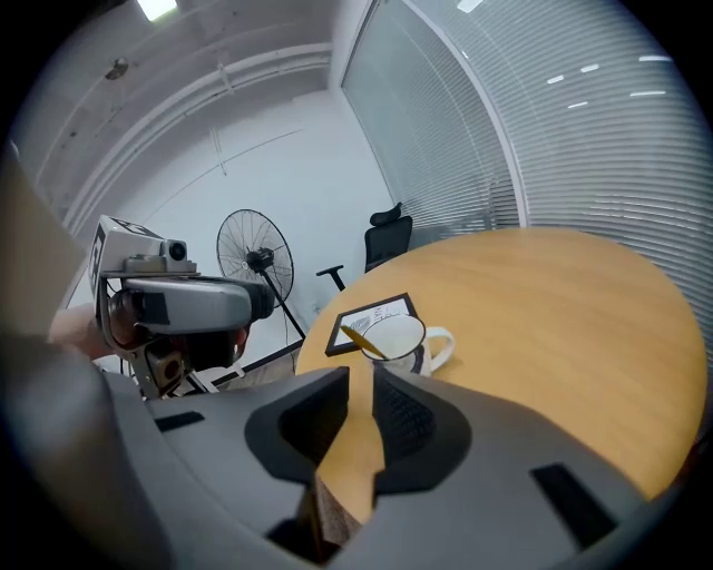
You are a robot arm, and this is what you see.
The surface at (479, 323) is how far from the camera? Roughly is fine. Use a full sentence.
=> Measured from the camera, the surface at (479, 323) is 10 inches away.
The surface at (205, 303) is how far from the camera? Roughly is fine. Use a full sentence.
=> Measured from the camera, the surface at (205, 303) is 3 inches away.
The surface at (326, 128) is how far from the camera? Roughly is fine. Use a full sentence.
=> Measured from the camera, the surface at (326, 128) is 52 inches away.
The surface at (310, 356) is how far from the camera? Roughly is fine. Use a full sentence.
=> Measured from the camera, the surface at (310, 356) is 14 inches away.
